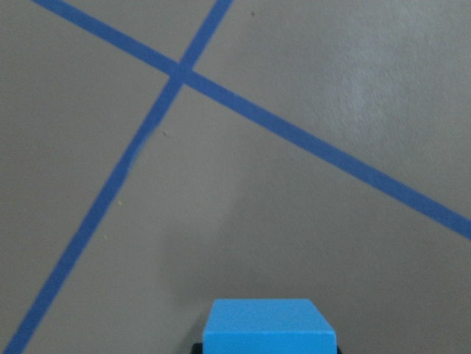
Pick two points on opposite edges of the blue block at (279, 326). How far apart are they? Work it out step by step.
Actual span ≈ 5.0 cm
Edge pixels: (206, 326), (330, 326)
Span in the image = 330 - 206 = 124 px
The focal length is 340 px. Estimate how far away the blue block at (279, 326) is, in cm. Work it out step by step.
Depth = focal length * actual span / span in the image = 340 * 5.0 / 124 = 13.7 cm
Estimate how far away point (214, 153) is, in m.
0.213
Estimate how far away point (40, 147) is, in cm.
21.9
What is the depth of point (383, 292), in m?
0.196
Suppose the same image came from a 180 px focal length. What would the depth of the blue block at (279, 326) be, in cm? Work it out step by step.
Depth = focal length * actual span / span in the image = 180 * 5.0 / 124 = 7.3 cm
